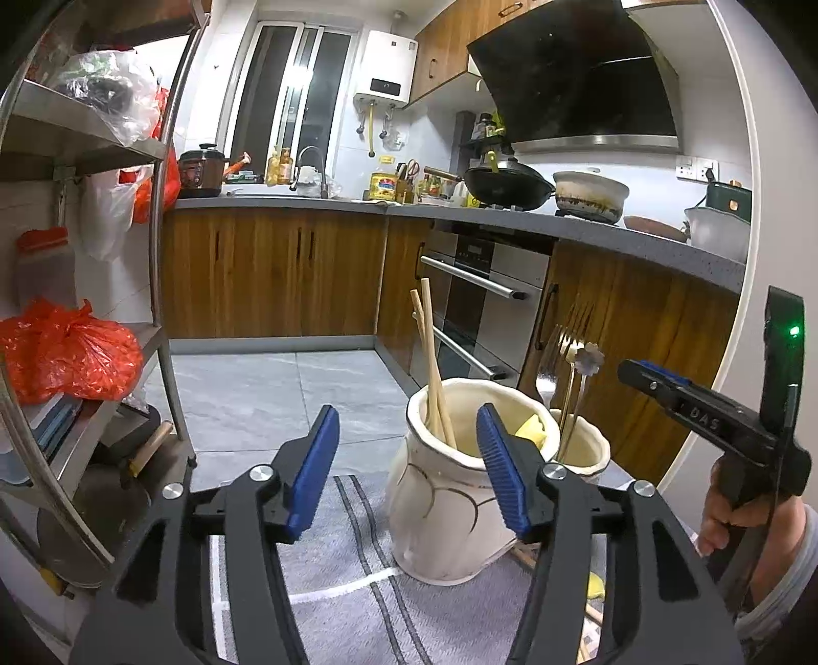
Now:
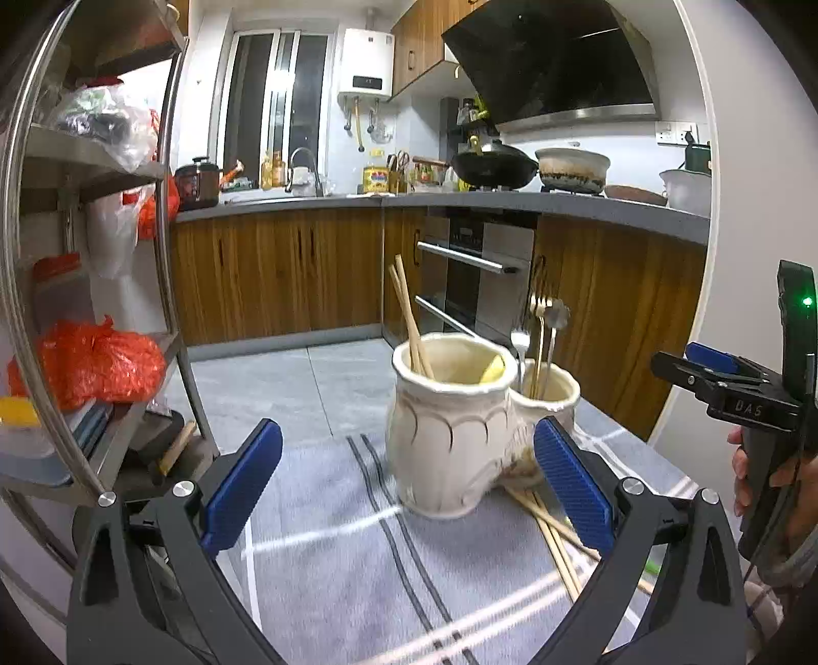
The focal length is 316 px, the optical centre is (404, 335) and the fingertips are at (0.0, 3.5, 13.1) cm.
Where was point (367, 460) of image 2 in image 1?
[358, 511]
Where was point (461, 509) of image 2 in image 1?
[465, 577]
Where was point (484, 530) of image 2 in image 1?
[488, 599]
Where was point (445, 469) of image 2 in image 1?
[460, 548]
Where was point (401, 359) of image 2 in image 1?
[418, 412]
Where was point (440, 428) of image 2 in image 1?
[463, 505]
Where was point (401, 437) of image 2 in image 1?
[410, 506]
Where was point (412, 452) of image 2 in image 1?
[423, 525]
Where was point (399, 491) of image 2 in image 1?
[394, 551]
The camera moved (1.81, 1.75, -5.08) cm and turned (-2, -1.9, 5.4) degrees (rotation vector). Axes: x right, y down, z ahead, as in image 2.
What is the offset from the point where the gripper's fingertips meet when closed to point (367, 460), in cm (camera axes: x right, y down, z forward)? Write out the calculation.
In image 1: (358, 511)
Lens distortion: too large to triangulate
Estimated depth ~ 28.0 cm
Right of the camera ~ -3.5 cm
Down from the camera ~ 11.8 cm
Offset = (right, down, depth) - fingertips = (-3.5, 11.8, 28.0) - (0.0, 3.5, 13.1) = (-3.5, 8.3, 14.9) cm
Would closing now pinch that exact spot? no
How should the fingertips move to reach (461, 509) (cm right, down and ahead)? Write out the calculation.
In image 1: (465, 577)
Lens distortion: too large to triangulate
Estimated depth ~ 22.3 cm
Right of the camera ~ 4.6 cm
Down from the camera ~ 14.0 cm
Offset = (right, down, depth) - fingertips = (4.6, 14.0, 22.3) - (0.0, 3.5, 13.1) = (4.6, 10.5, 9.2) cm
Would closing now pinch that exact spot? no
